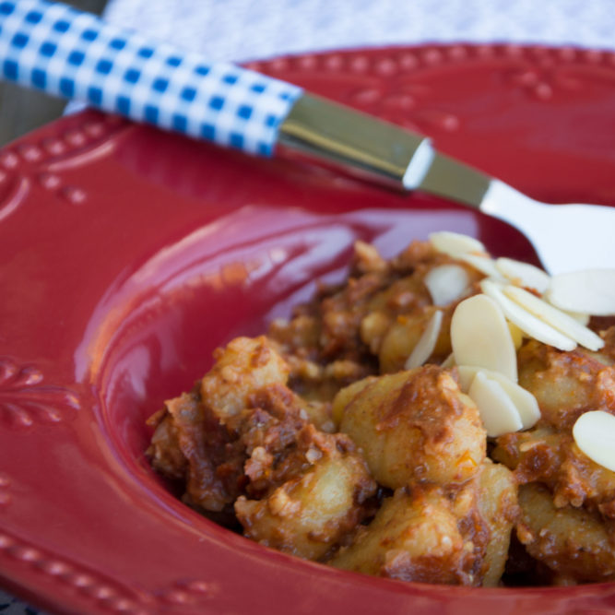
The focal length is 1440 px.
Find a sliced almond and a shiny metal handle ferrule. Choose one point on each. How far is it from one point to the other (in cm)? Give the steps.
Sliced almond: pixel (606, 290), depth: about 25.7 cm
Shiny metal handle ferrule: pixel (356, 141), depth: about 27.8 cm
Gap in the image plane: about 5.5 cm
Depth gap = 27.8 - 25.7 = 2.1 cm
Straight-line distance = sqrt(gap in the image plane^2 + depth gap^2) = sqrt(5.5^2 + 2.1^2) = 5.9 cm
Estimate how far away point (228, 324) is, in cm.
27.7
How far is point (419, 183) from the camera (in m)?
0.280
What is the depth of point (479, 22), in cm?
36.9
